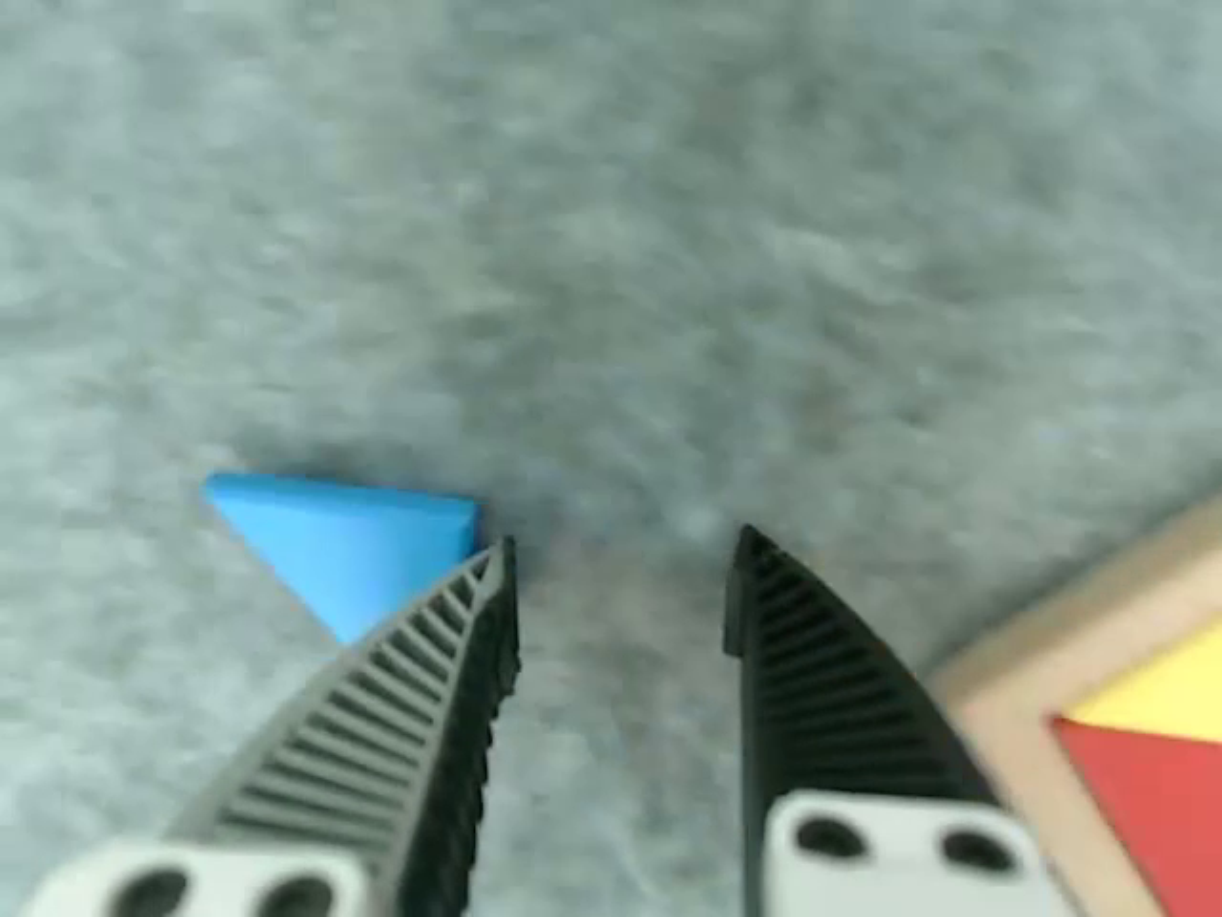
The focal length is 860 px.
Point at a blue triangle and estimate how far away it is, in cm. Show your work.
Pixel: (346, 537)
Endpoints: (331, 631), (348, 483)
Apparent span = √((348 - 331)² + (631 - 483)²) = 149 px
True span ≈ 2.1 cm
Depth = focal length × true span / apparent span = 860 × 2.1 / 149 = 12.1 cm
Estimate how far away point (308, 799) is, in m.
0.080
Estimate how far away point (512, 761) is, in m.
0.132
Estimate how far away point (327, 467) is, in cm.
11.8
